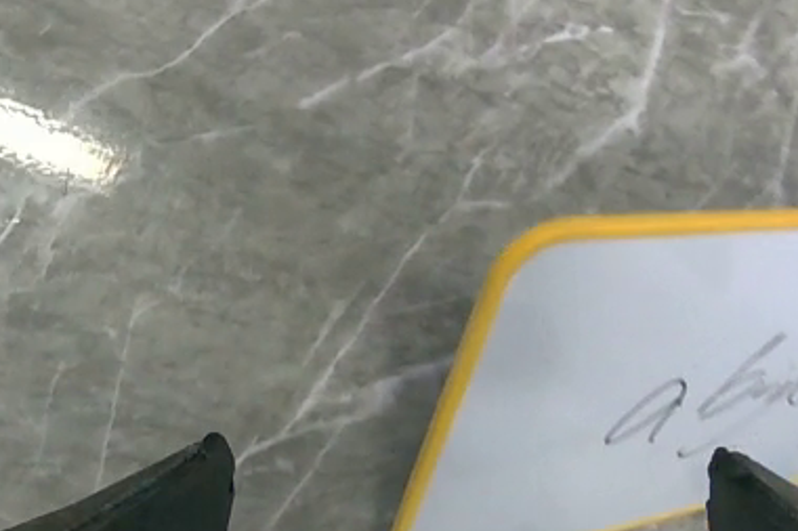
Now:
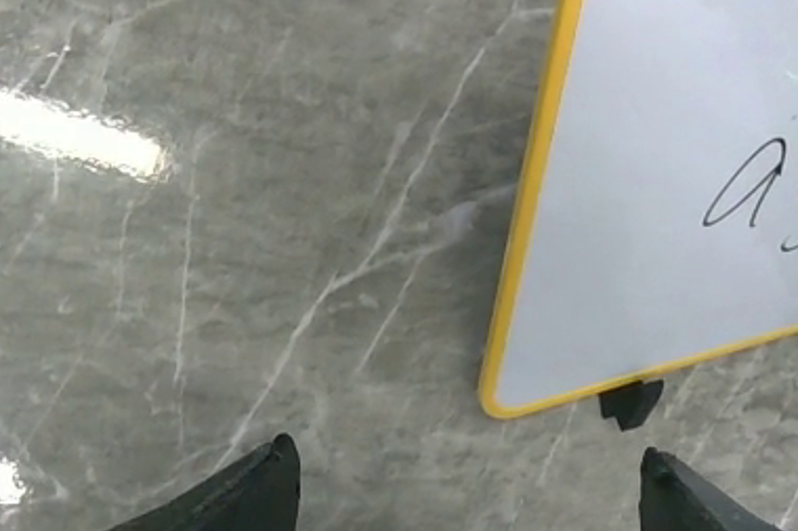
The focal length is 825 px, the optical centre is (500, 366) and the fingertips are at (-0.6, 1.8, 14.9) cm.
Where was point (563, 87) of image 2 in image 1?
[485, 340]
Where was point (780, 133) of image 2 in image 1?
[681, 376]
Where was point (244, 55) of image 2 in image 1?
[192, 231]
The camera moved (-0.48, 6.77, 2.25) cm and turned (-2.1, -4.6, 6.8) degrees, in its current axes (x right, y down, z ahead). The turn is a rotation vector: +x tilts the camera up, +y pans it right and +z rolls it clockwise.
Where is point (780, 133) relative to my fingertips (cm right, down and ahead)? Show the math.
Same point in image 1: (681, 376)
Lens distortion: small
With the camera's turn undone = (681, 376) rotated by (2.1, 4.6, -6.8) degrees = (750, 320)
Parallax in y = 320 − 133 = 187 px
Pixels from centre = 320 − 366 = -46 px
Depth = (focal length × move down − pixels from centre × move ahead) ÷ parallax = (825 × 6.77 − (-46) × 2.25) ÷ 187 = (5585.25 − (-103.5)) ÷ 187 = 5688.75 ÷ 187 = 30.4 cm
Right of the camera = (x − centre x) × depth ÷ focal length = (780 − 500) × 30.4 ÷ 825 = 10.3 cm
Down from the camera = (y − centre y) × depth ÷ focal length = (133 − 366) × 30.4 ÷ 825 = -8.6 cm
Offset = (right, down, depth) − fingertips = (10.3, -8.6, 30.4) − (-0.6, 1.8, 14.9) = (10.9, -10.4, 15.5) cm
If I closed now, would that point be between the fingertips? no
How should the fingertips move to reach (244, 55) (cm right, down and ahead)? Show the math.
Same point in image 1: (192, 231)
Lens distortion: small
With the camera's turn undone = (192, 231) rotated by (2.1, 4.6, -6.8) degrees = (249, 237)
Parallax in y = 237 − 55 = 182 px
Pixels from centre = 237 − 366 = -129 px
Depth = (focal length × move down − pixels from centre × move ahead) ÷ parallax = (825 × 6.77 − (-129) × 2.25) ÷ 182 = (5585.25 − (-290.25)) ÷ 182 = 5875.5 ÷ 182 = 32.3 cm
Right of the camera = (x − centre x) × depth ÷ focal length = (244 − 500) × 32.3 ÷ 825 = -10.0 cm
Down from the camera = (y − centre y) × depth ÷ focal length = (55 − 366) × 32.3 ÷ 825 = -12.2 cm
Offset = (right, down, depth) − fingertips = (-10.0, -12.2, 32.3) − (-0.6, 1.8, 14.9) = (-9.4, -14.0, 17.4) cm
If I closed now, would that point be between the fingertips? no
